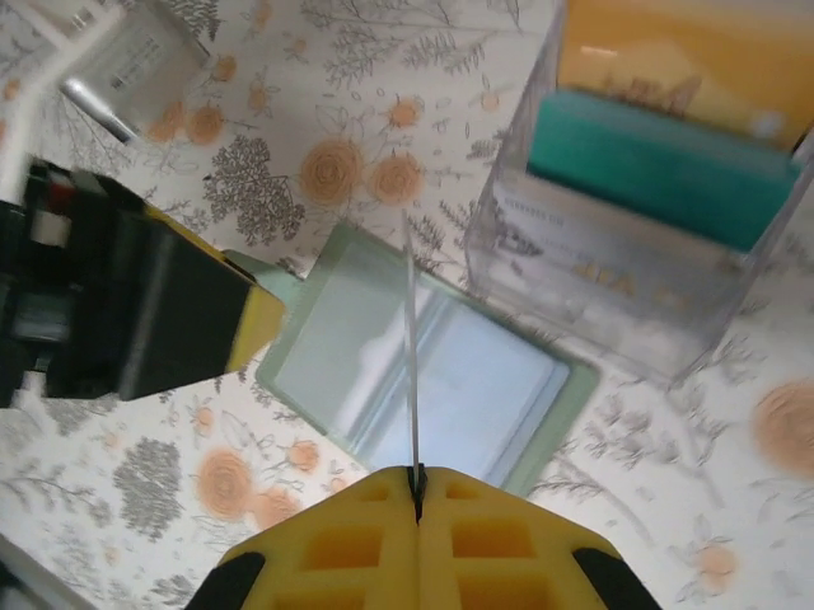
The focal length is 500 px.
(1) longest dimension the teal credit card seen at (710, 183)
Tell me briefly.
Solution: 8.7 cm.
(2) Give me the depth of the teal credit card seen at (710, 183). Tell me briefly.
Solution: About 16.6 cm from the camera.
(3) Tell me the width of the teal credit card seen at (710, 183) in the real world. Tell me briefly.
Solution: roughly 3.4 cm
